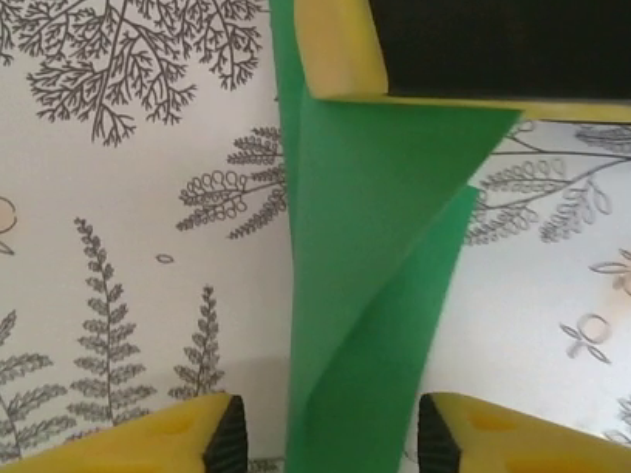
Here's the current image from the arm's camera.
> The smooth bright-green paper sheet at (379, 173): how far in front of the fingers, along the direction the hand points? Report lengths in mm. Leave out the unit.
17
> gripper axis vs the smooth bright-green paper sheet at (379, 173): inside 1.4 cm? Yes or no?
No.
